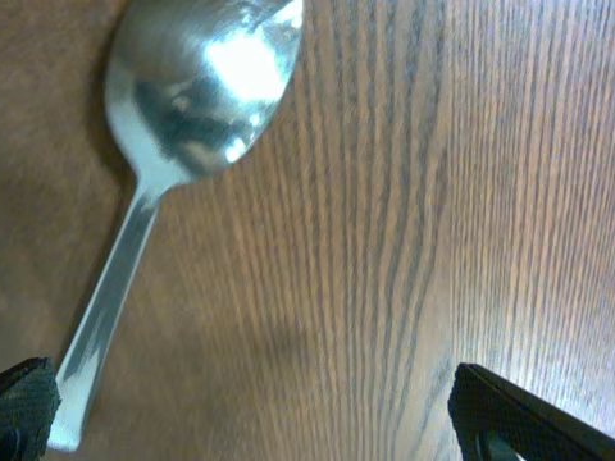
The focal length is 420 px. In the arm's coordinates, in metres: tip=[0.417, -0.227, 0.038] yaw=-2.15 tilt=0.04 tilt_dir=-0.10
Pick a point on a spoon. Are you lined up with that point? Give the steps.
Spoon: at (204, 51)
Going straight down, the gripper lands at: (252, 283)
Gap right in the image ≈ -0.012 m
Gap up in the image ≈ 0.070 m
Image right, in the arm's axes = (cos(yaw), sin(yaw)) = (cos(-2.15), sin(-2.15)) = (-0.547, -0.837)
Image up, in the arm's axes = (-sin(yaw), cos(yaw)) = (0.837, -0.547)
Move = gap right * image right + gap up * image up = -0.012 * (-0.547, -0.837) + 0.070 * (0.837, -0.547) = (0.065, -0.028) m
Goal = tip + move = (0.417, -0.227) + (0.065, -0.028) = (0.482, -0.255) m
Distance to move = sqrt(0.065^2 + (-0.028)^2) = 0.071 m
Lined up (within 0.02 m)? 0.071 >= 0.02, so no
